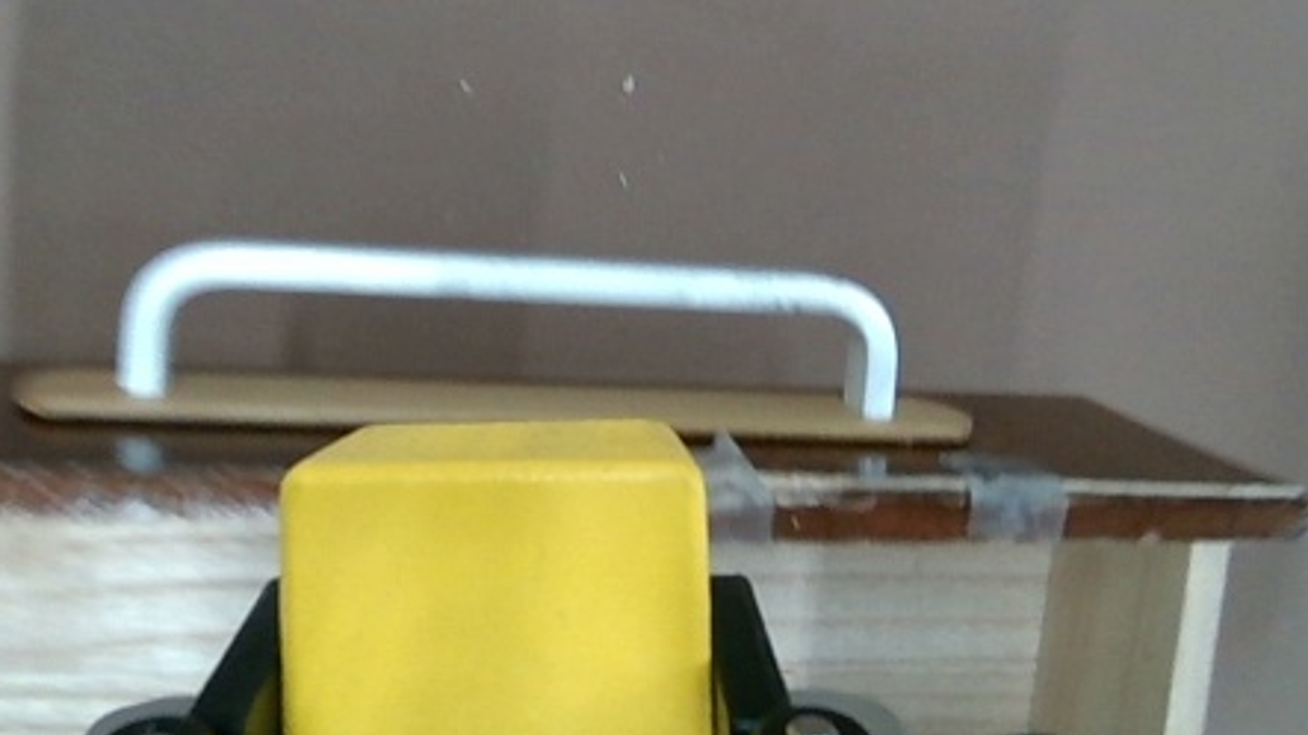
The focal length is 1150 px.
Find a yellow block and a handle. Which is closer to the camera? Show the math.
Yellow block: pixel (494, 585), depth ≈ 12.9 cm
Handle: pixel (270, 267), depth ≈ 23.0 cm
Comparison: 12.9 < 23.0
Closer: yellow block
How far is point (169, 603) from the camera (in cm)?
26.7
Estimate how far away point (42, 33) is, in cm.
35.1
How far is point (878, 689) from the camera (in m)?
0.287
